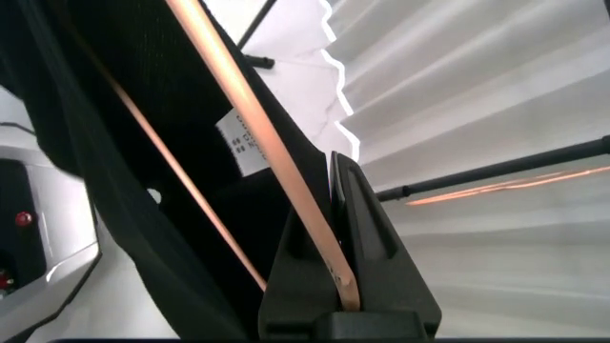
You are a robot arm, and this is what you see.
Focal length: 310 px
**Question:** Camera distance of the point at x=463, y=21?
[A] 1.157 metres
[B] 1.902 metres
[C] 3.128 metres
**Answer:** A

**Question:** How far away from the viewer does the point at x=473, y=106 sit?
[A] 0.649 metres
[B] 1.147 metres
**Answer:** B

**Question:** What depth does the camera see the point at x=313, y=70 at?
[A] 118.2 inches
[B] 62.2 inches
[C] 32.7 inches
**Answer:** B

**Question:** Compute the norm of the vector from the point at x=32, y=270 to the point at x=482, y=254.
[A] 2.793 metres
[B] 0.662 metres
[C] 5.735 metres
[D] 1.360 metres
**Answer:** D

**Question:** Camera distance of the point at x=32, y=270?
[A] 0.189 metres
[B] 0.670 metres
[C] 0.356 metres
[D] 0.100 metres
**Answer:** B

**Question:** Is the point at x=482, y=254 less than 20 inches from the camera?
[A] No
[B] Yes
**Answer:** A

